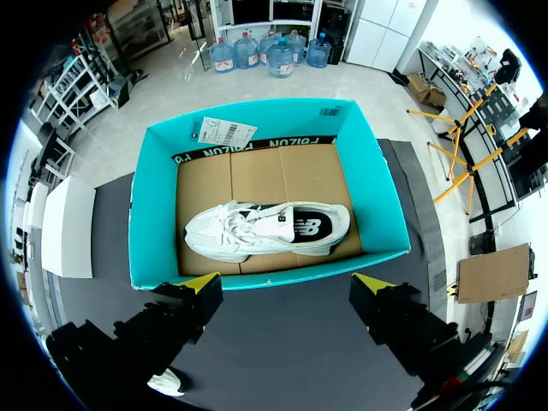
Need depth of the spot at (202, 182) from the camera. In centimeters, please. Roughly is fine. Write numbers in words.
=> Thirty-seven centimetres.
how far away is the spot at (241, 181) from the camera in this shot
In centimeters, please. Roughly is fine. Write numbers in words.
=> Thirty-eight centimetres.
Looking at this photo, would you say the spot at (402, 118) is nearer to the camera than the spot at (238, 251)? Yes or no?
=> No.
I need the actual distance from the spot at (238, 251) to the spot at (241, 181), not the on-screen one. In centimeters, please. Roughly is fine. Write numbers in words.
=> Seventeen centimetres.
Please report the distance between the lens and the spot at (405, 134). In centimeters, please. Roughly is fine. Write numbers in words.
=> One hundred forty-seven centimetres.
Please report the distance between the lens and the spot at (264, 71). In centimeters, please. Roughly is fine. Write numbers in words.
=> One hundred sixty-two centimetres.
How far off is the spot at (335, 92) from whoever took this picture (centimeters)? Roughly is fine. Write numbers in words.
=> One hundred fifty-seven centimetres.
